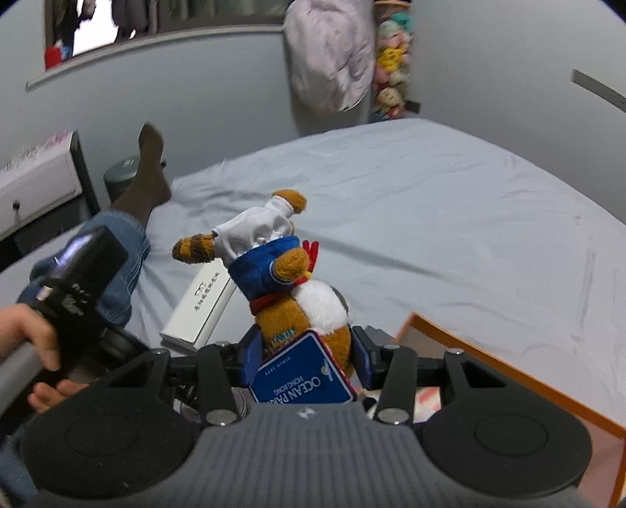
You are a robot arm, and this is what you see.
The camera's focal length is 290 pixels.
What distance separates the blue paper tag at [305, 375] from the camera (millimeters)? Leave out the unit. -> 112
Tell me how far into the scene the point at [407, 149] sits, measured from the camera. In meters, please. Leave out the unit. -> 0.840
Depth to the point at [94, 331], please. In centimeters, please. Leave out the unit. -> 15.6
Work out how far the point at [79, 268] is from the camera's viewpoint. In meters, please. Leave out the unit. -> 0.149
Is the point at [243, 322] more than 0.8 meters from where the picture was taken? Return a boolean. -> false
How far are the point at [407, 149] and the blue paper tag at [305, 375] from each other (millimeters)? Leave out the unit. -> 886
